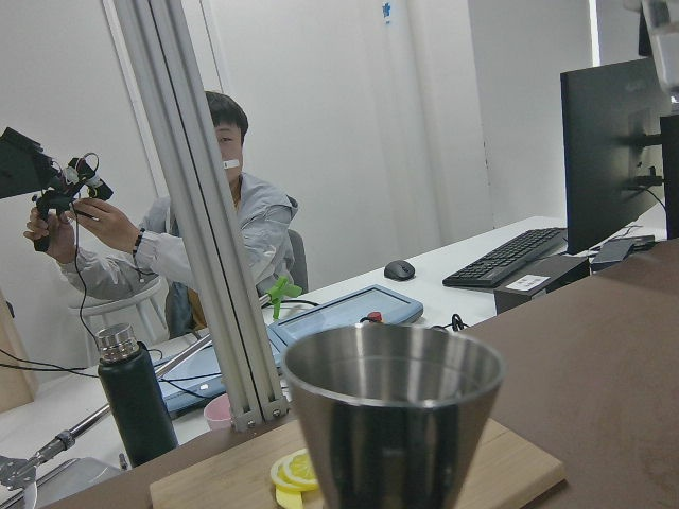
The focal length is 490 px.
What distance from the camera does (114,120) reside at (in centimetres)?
218.4

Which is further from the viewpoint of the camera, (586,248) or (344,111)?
(344,111)

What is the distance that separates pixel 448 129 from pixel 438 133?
0.07 metres

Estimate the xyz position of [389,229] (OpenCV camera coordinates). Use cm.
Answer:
(29.1, -16.3, 289.1)

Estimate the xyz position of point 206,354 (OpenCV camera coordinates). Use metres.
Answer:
(-0.275, 0.201, 1.016)

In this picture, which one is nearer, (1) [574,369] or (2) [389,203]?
(1) [574,369]

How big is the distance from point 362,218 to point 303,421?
260.5 cm

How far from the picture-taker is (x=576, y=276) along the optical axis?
3.282ft

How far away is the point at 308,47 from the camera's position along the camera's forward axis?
8.230 ft

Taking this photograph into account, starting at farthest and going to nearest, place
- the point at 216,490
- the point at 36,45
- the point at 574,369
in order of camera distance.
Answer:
the point at 36,45 → the point at 574,369 → the point at 216,490

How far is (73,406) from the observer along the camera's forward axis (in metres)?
0.98

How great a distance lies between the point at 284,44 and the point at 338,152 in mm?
602

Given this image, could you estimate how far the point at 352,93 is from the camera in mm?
2658

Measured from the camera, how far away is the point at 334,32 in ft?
8.39

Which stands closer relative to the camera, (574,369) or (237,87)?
(574,369)

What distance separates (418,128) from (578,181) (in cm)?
176.6

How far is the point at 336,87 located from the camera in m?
2.61

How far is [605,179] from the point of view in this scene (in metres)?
0.91

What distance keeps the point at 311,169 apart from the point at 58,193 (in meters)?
1.68

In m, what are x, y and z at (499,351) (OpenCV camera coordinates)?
(0.214, 0.127, 0.663)

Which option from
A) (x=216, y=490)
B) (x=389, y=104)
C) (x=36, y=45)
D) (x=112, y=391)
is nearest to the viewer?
(x=216, y=490)

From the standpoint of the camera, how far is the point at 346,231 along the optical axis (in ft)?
9.09

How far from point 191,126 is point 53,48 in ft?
6.49
